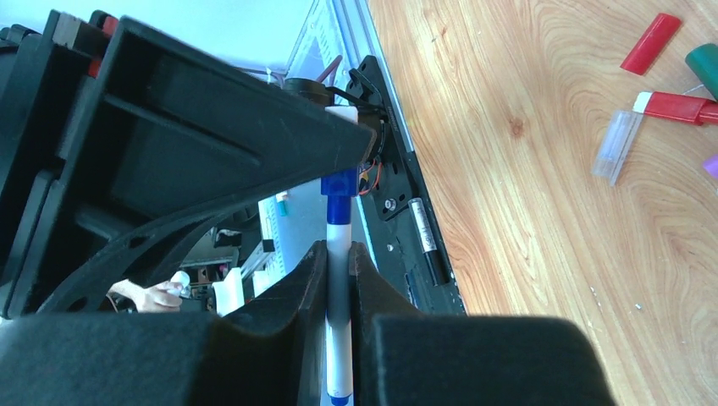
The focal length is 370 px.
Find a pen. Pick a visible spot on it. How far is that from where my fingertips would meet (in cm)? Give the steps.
Where the fingertips would meet: pixel (340, 248), depth ≈ 14.9 cm
Pen: pixel (439, 279), depth ≈ 34.8 cm
Ahead = object depth - fingertip depth = 34.8 - 14.9 = 19.9 cm
Right of the fingertips ≈ 8.7 cm
Down from the fingertips ≈ 5.6 cm
Total distance = √(ahead² + right² + down²) = √(19.9² + 8.7² + 5.6²) = 22.4 cm
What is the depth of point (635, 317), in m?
0.214
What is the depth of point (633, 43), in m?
0.212
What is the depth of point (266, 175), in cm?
11.0
